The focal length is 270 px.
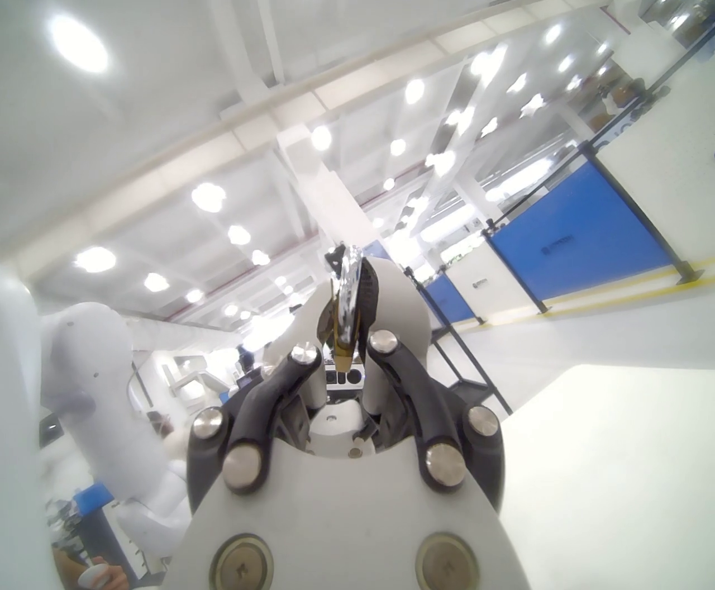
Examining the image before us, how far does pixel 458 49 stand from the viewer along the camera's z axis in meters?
3.54

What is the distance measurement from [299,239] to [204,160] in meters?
3.02

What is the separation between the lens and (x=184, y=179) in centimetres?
331.1

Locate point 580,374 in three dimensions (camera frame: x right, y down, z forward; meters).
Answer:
(0.484, 0.200, 0.550)

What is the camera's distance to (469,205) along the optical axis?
20.646ft

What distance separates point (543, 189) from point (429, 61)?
8.341 ft

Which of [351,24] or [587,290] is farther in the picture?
[351,24]

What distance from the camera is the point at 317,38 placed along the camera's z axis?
3201 mm

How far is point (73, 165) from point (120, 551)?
4093mm

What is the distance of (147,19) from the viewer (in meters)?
2.26

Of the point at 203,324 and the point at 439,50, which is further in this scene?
the point at 203,324

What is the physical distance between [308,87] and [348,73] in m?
0.58

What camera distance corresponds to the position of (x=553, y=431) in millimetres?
461

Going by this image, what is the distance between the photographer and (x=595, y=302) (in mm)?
2347

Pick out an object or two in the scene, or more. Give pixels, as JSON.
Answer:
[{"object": "padlock", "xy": [344, 305]}]

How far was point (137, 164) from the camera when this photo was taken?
3.36 metres

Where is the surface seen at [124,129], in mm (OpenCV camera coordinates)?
(-2685, -1768, 2957)

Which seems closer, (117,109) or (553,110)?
(117,109)
